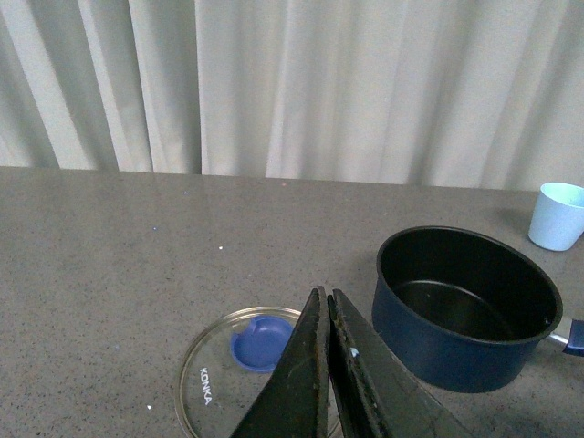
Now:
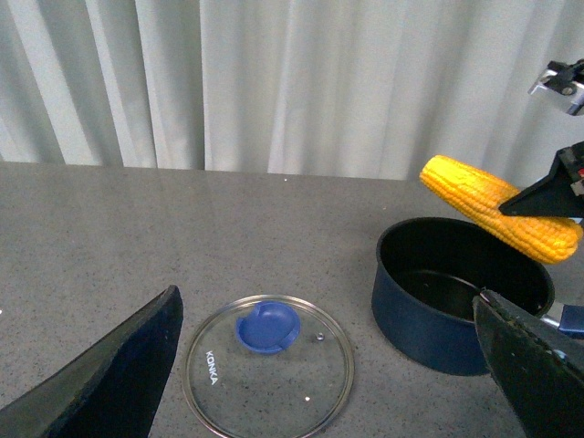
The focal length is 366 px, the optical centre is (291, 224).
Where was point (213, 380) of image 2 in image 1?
[207, 399]
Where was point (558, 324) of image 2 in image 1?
[567, 341]
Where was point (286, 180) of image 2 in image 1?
[284, 184]
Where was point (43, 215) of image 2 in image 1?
[35, 222]
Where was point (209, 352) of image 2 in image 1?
[203, 369]
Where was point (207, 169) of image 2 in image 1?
[204, 173]
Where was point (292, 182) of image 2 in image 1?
[290, 187]
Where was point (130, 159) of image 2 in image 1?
[125, 163]
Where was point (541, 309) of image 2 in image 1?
[549, 325]
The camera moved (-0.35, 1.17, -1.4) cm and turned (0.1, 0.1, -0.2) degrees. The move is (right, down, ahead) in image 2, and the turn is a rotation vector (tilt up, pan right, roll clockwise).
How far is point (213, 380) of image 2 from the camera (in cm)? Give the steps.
Match in image 1: (207, 399)
Lens distortion: small
Corrected for the turn = (207, 399) rotated by (-0.1, -0.1, 0.2) degrees = (206, 400)
Shift in y = 400 - 380 = 20 px
Pixels from centre = 400 - 224 = 176 px
Depth = (focal length × move down - pixels from centre × move ahead) / shift = (366 × 1.17 - 176 × (-1.4)) / 20 = (428.22 - (-246.4)) / 20 = 674.62 / 20 = 33.7 cm
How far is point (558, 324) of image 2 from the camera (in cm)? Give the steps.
Match in image 1: (567, 341)
Lens distortion: small
Corrected for the turn = (567, 341) rotated by (-0.1, -0.1, 0.2) degrees = (566, 343)
Shift in y = 343 - 324 = 19 px
Pixels from centre = 343 - 224 = 119 px
Depth = (focal length × move down - pixels from centre × move ahead) / shift = (366 × 1.17 - 119 × (-1.4)) / 19 = (428.22 - (-166.6)) / 19 = 594.82 / 19 = 31.3 cm
